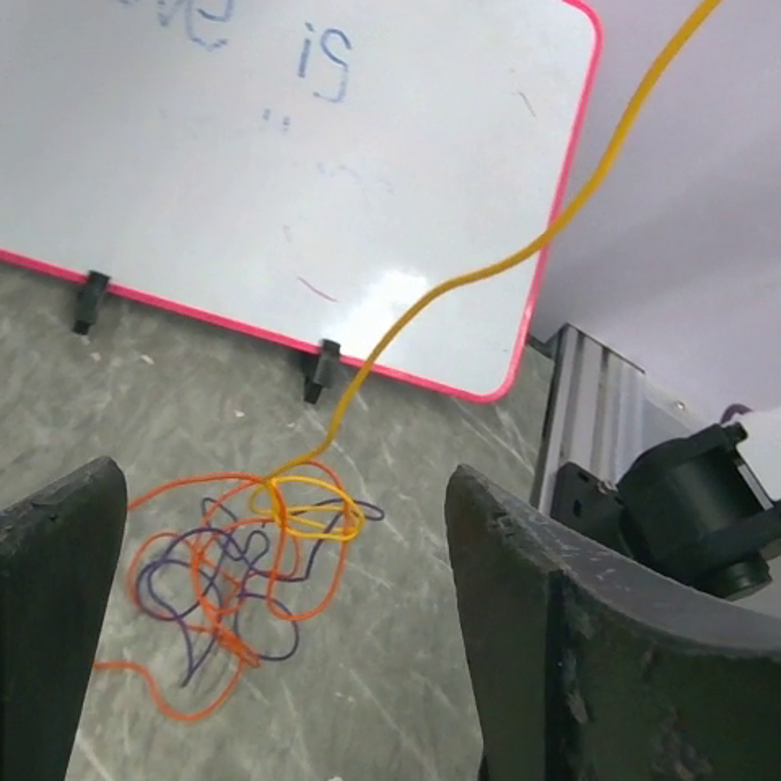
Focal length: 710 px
Along the tool axis, the pink-rimmed whiteboard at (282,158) sits beyond the tool tip by 323 millimeters.
From the hand's current position, the pink-rimmed whiteboard is to the left.
